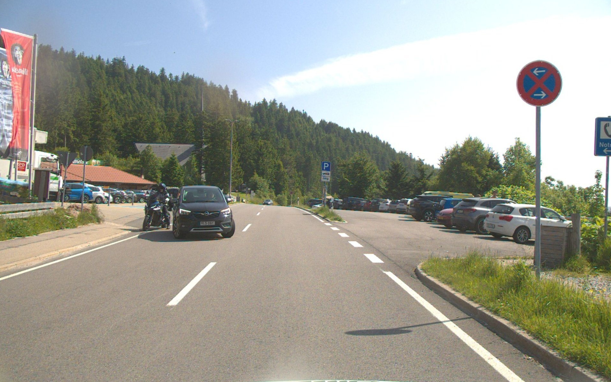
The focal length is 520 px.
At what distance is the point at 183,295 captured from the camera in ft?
25.0

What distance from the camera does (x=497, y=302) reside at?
6288 millimetres

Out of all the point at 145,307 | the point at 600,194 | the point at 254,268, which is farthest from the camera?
the point at 600,194

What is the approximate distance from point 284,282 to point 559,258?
655 cm

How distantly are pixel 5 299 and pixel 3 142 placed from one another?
14123 mm

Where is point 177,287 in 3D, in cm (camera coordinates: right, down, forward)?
(-200, 144, 815)

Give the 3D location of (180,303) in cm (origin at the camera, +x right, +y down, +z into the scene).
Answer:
(-167, 144, 695)

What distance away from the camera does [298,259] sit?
37.6 ft

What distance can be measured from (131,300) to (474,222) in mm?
18107

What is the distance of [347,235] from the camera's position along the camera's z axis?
56.6ft

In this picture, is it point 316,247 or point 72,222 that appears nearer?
point 316,247

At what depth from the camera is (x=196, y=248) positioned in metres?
13.5

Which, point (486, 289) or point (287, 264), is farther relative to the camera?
point (287, 264)

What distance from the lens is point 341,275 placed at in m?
9.28

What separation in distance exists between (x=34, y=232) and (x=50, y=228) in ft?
5.24

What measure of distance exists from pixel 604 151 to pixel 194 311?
10.7 meters

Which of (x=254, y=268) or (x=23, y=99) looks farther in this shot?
(x=23, y=99)

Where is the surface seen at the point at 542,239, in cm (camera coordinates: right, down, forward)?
(536, 106, 1168)

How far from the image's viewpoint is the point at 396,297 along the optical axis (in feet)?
24.4

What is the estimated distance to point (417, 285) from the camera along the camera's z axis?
8378 millimetres

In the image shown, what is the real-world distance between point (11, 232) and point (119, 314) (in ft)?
33.3

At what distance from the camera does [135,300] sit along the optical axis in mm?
7266

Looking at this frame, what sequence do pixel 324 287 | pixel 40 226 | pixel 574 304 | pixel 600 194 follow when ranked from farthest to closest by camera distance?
pixel 600 194
pixel 40 226
pixel 324 287
pixel 574 304
